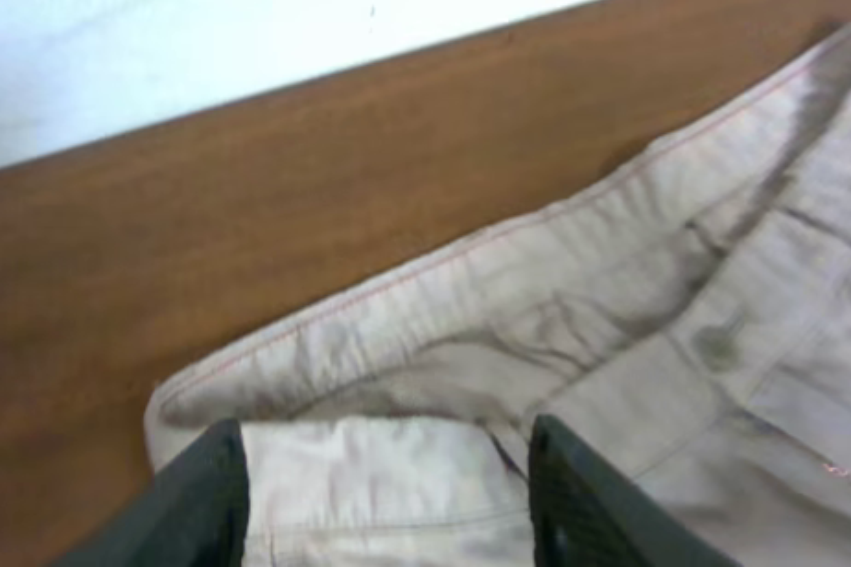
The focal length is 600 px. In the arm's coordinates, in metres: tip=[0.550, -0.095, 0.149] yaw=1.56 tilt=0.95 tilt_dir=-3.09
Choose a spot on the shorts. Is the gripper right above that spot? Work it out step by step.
Shorts: at (391, 485)
Where the gripper would land: (426, 511)
Error right in the image ≈ -0.014 m
Error up in the image ≈ 0.010 m
Image right, in the arm's axes = (cos(yaw), sin(yaw)) = (cos(1.56), sin(1.56)) = (0.011, 1.000)
Image up, in the arm's axes = (-sin(yaw), cos(yaw)) = (-1.000, 0.011)
Move = error right × image right + error up × image up = -0.014 × (0.011, 1.000) + 0.010 × (-1.000, 0.011) = (-0.010, -0.014) m
Target = tip + move = (0.550, -0.095) + (-0.010, -0.014) = (0.540, -0.109) m
Distance to move = √((-0.010)² + (-0.014)²) = 0.017 m
Lined up (within 0.02 m)? 0.017 < 0.02, so yes
